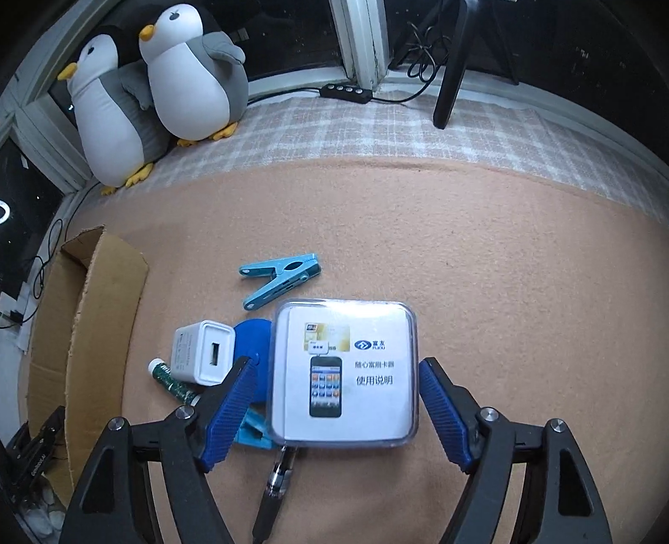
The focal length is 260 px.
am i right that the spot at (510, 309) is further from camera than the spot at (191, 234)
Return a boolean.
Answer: False
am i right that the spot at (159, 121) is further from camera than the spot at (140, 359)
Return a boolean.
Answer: True
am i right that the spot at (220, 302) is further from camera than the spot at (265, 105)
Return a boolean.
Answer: False
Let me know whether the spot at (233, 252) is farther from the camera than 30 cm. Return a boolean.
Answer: False
